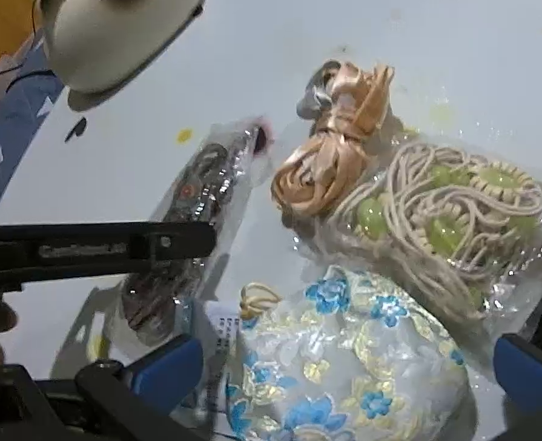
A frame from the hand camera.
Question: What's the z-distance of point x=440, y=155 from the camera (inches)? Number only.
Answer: 7.7

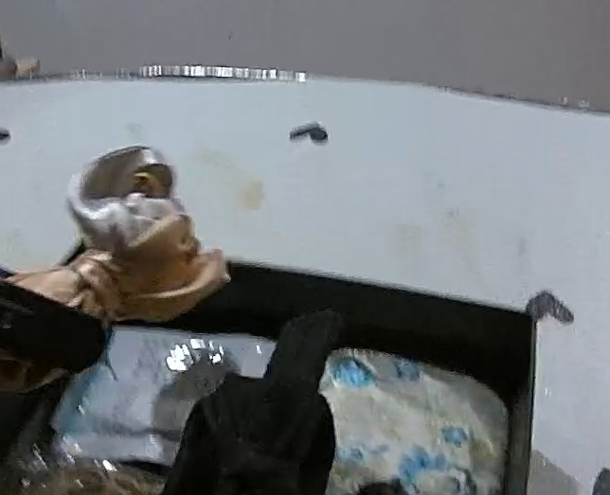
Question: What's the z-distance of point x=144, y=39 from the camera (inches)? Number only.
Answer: 48.6

